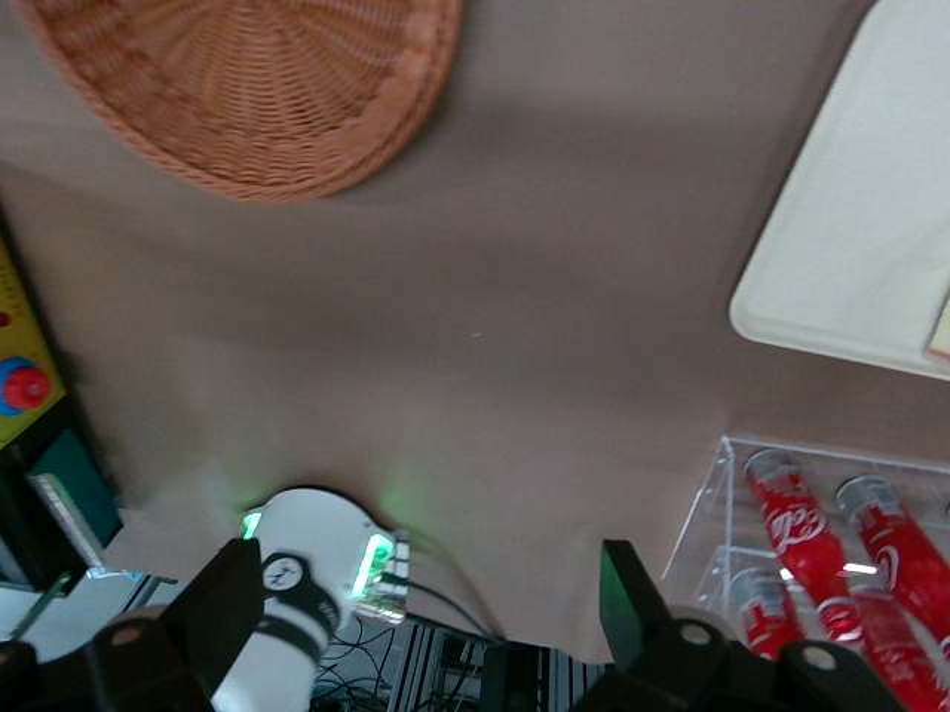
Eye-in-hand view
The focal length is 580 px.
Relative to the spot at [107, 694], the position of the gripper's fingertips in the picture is higher.
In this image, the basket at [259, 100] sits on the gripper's left.
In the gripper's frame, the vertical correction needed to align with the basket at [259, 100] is 8.0 inches up.
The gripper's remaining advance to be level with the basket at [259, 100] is 11.8 inches.
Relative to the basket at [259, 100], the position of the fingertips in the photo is lower.
